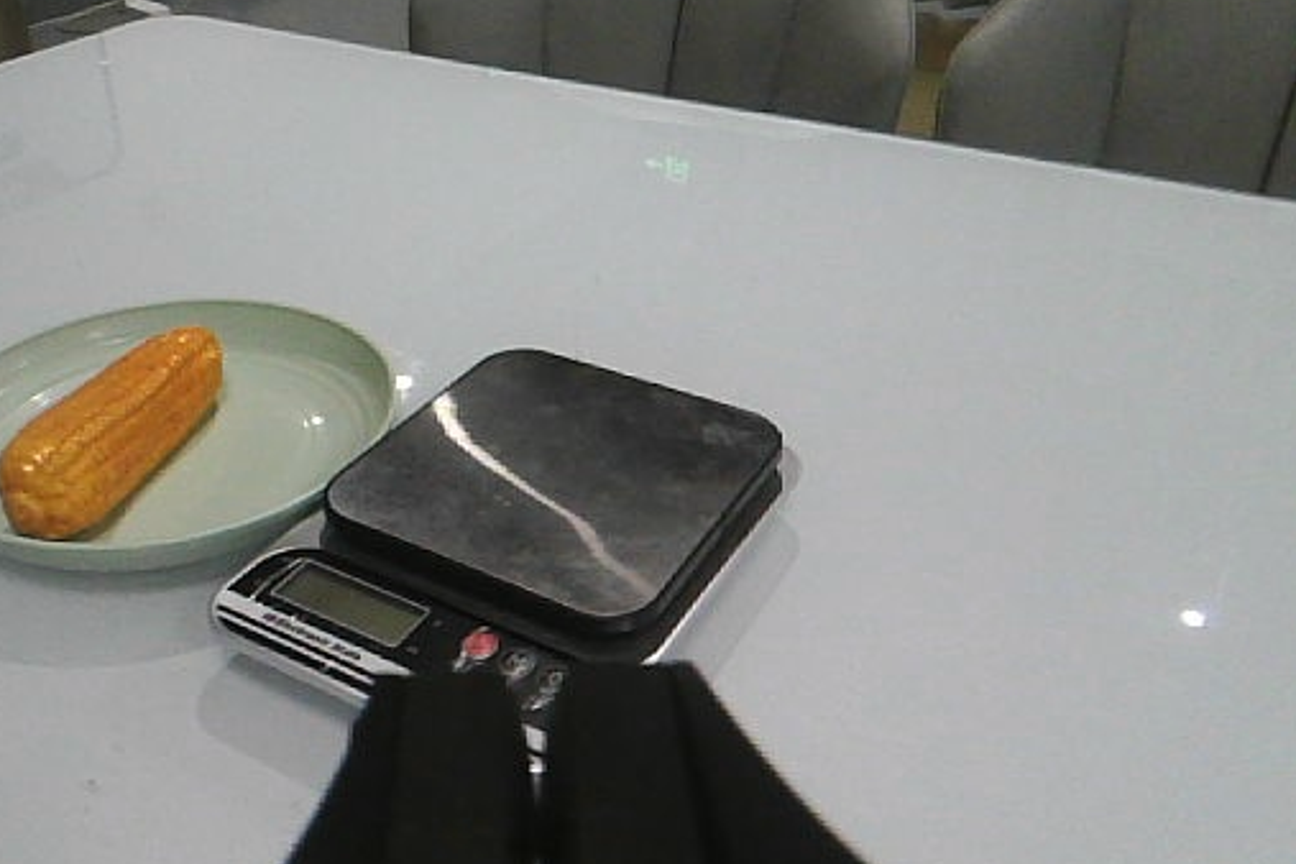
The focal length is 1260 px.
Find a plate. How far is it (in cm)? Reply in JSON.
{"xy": [305, 397], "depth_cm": 57.5}
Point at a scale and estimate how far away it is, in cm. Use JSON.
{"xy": [540, 525], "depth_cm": 44.1}
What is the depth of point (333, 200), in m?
0.799
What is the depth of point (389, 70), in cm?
102.9
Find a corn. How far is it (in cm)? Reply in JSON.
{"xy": [90, 451], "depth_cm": 48.5}
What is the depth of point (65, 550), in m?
0.452
